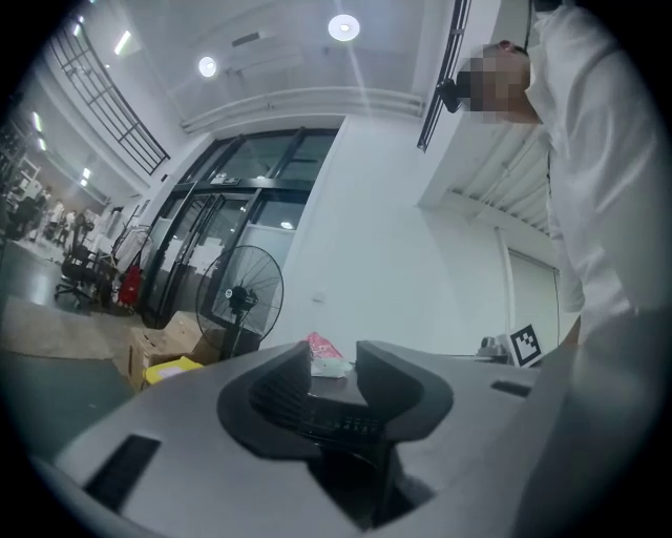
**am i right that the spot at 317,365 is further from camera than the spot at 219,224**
No

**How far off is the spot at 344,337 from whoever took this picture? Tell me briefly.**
The spot at 344,337 sits about 1.19 meters away.

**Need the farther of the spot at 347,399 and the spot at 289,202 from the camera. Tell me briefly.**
That's the spot at 289,202.

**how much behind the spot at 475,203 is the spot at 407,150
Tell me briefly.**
Roughly 0.46 meters farther from the camera.

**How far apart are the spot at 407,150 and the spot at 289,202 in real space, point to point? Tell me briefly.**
My estimate is 1.93 meters.

